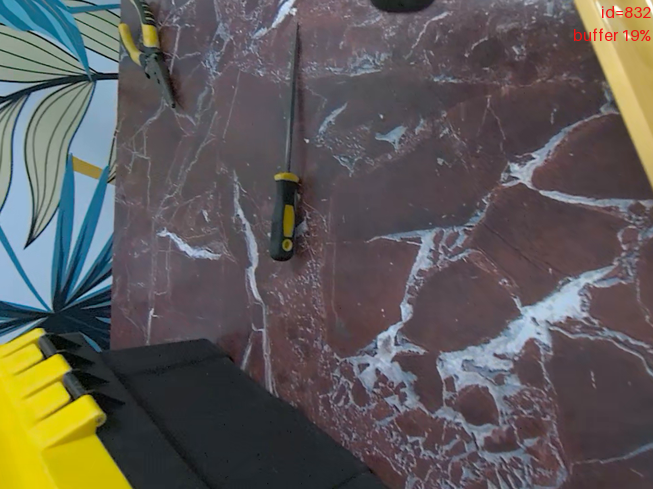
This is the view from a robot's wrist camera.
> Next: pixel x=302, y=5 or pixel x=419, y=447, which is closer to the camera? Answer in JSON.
{"result": "pixel x=419, y=447"}
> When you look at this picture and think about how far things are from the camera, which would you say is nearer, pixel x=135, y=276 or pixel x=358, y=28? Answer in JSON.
{"result": "pixel x=358, y=28"}
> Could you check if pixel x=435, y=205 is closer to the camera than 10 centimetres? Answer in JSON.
{"result": false}
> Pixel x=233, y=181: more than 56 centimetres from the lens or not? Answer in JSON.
{"result": false}
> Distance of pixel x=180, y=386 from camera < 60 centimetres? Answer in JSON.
{"result": true}
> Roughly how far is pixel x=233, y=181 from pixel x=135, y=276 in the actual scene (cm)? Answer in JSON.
{"result_cm": 22.2}
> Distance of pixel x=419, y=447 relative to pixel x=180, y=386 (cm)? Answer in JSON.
{"result_cm": 18.0}
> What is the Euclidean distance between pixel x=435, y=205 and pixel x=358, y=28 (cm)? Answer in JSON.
{"result_cm": 13.4}
